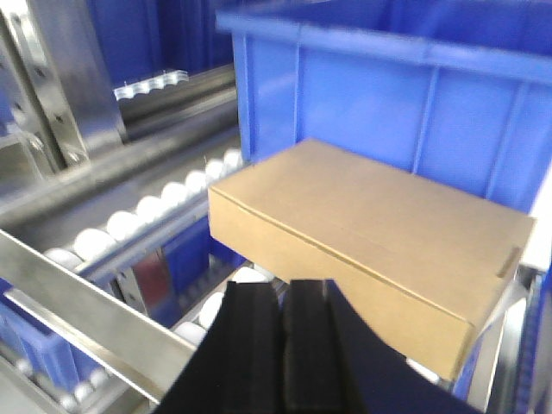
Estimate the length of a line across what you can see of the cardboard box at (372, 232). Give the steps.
Physical size ≈ 23.1 cm
Edges: (255, 165), (495, 302)
Size in the image = √((495 − 255)² + (302 − 165)²) = 276 px
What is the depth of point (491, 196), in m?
0.380
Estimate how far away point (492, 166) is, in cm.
37.2
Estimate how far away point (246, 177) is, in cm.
39.1
